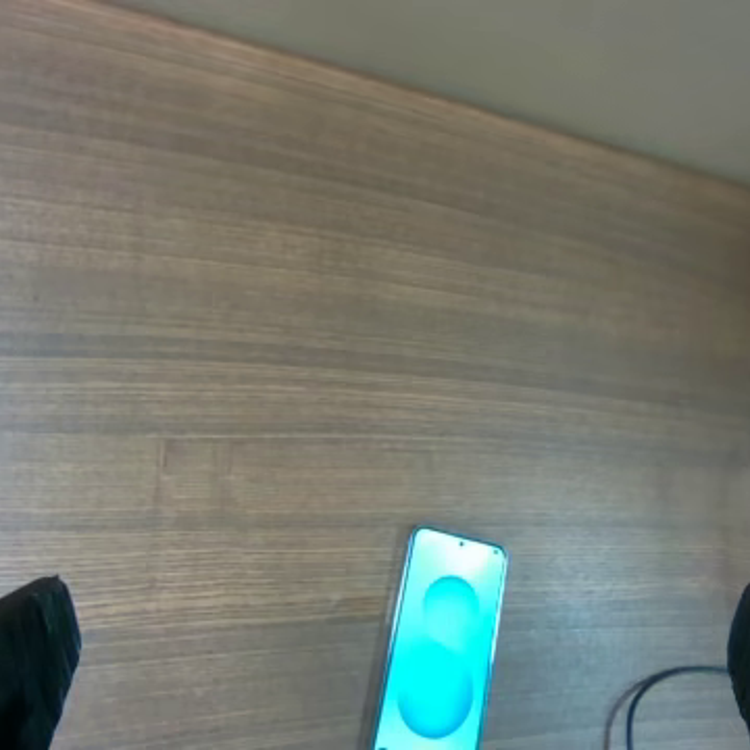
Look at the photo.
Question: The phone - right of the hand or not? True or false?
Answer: True.

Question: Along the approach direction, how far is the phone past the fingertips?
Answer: Approximately 25.2 cm.

